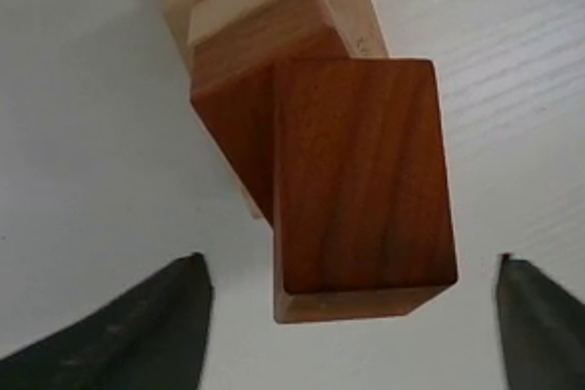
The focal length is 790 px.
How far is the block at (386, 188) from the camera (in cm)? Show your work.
Actual span: about 3.0 cm
Edges: (275, 191), (449, 187)
Span in the image = sqrt((449 - 275)^2 + (191 - 187)^2) = 174 px
Depth = focal length * actual span / span in the image = 790 * 3.0 / 174 = 13.6 cm
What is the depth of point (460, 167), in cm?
24.2
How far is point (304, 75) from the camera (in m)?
0.14
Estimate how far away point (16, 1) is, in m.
0.20
